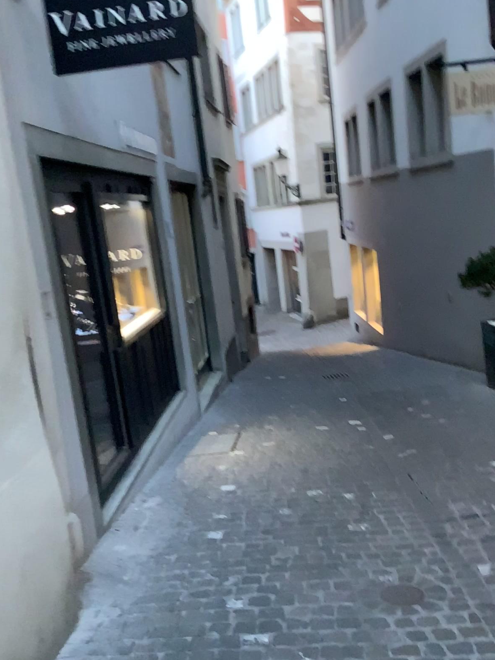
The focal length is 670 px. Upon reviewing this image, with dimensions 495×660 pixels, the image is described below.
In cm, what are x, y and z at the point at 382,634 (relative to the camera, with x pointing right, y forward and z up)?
(50, 247, -113)

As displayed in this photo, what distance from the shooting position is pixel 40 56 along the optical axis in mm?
3584

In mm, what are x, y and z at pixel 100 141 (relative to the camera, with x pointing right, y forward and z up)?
(-1008, 4671, 1292)

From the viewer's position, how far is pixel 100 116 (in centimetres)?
476

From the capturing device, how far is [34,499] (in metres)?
2.41

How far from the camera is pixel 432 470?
447 cm

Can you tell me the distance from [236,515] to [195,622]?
4.21 ft

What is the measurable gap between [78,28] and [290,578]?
2835 mm

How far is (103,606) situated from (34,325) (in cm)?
126

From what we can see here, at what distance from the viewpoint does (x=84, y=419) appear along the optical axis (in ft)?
12.7

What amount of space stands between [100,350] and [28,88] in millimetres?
1731

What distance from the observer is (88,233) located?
4.44 metres

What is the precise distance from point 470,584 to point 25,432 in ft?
6.32

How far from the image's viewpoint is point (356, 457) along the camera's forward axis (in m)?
4.93

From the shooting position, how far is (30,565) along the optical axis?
2.35m

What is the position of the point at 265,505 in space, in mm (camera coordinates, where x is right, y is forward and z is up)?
(108, 4071, -1064)

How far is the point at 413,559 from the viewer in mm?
3128
